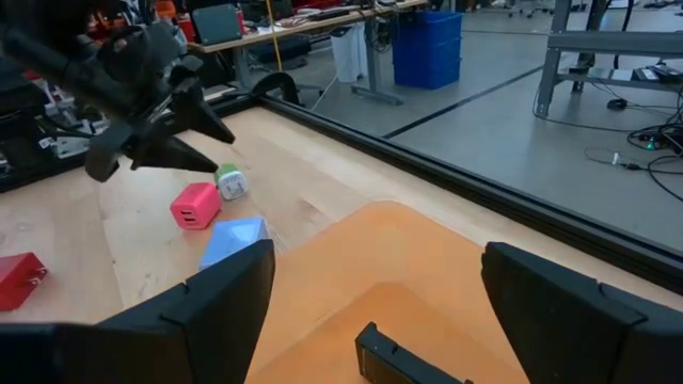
Q1. Tell me how far into the scene the spot at pixel (307, 196) sits, measured from the camera. Answer in inches. Number only.
A1. 15.0

Q2. Tell me how far into the scene the spot at pixel (408, 288) sits, measured from the camera. Answer in inches. Number only.
A2. 10.1

Q3. Tell me how far into the scene the spot at pixel (488, 31) sits, measured from the camera. Answer in inches. Number only.
A3. 179.4

Q4. Tell me how far into the scene the spot at pixel (316, 364) sits, measured from the camera. Answer in inches. Number only.
A4. 8.6

Q5. Tell me how far into the scene the spot at pixel (655, 235) sits, measured from the camera. Answer in inches. Number only.
A5. 56.2

Q6. Tell me how far into the scene the spot at pixel (225, 284) sits, measured from the camera. Answer in inches. Number only.
A6. 2.9

